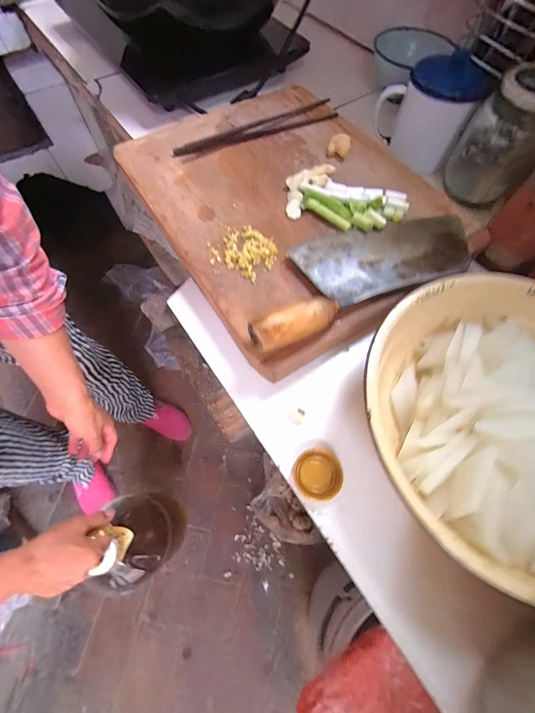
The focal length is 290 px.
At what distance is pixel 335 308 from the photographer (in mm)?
252

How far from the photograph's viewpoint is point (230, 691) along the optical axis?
2.420ft

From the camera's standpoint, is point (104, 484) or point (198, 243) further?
point (104, 484)

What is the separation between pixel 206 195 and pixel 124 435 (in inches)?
33.91

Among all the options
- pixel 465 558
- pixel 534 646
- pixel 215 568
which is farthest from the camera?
pixel 215 568

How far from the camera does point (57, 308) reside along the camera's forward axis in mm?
347

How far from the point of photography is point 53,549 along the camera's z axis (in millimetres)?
331

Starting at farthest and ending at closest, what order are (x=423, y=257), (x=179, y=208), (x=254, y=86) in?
(x=254, y=86)
(x=179, y=208)
(x=423, y=257)

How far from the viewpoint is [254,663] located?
76.3 cm

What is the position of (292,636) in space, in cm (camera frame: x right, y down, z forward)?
(6.6, 75.2, 77.5)

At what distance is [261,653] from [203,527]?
13.52 inches

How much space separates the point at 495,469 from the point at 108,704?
1.109m

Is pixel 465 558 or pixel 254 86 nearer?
pixel 465 558

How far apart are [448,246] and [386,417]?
7.51 inches

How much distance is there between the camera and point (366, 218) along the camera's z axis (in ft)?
1.004

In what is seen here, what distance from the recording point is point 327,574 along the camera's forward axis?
0.813m

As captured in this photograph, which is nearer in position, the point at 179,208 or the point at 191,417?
the point at 179,208

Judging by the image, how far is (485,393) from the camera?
21.4 centimetres

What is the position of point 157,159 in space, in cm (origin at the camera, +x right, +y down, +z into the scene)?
(-13.9, -24.9, 36.5)

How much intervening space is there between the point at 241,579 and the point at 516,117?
1079 mm

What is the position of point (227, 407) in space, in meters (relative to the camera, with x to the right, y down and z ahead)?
(-0.055, 0.072, 0.402)

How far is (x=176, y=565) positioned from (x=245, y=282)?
0.893 metres

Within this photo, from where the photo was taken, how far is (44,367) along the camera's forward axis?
1.197 ft
